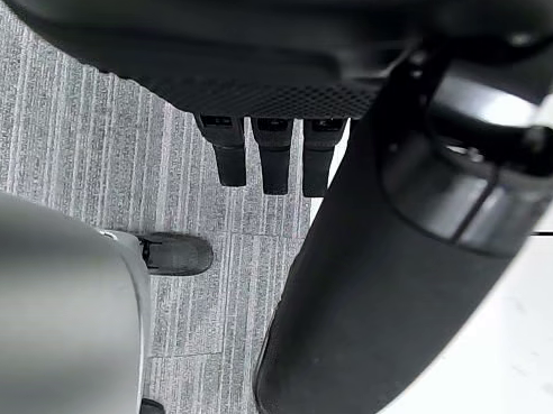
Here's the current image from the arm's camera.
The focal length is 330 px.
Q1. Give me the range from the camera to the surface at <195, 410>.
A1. 556 mm

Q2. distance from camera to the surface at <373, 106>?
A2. 44 mm

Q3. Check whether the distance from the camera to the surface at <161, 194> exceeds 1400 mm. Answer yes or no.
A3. No

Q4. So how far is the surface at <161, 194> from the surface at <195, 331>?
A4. 236 mm

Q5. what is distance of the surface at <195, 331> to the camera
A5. 565 mm

